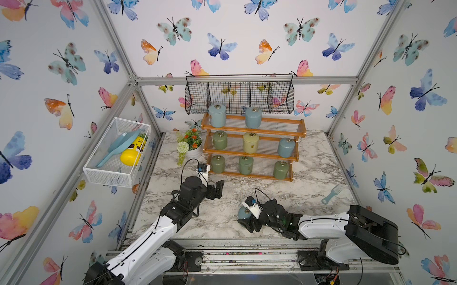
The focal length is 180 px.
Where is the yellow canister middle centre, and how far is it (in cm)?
(250, 139), 88.1 cm
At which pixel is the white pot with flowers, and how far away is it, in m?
(190, 148), 1.011 m
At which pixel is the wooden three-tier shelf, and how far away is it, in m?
(268, 151), 0.969 m
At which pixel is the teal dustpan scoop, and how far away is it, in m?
(121, 143), 0.687 m
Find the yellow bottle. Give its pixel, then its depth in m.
(131, 156), 0.708 m
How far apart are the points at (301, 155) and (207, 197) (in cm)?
67.8
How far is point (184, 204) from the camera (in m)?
0.606
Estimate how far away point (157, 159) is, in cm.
111.3
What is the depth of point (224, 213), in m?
0.889
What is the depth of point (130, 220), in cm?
91.6
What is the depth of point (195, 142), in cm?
100.7
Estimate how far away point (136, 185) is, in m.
1.023
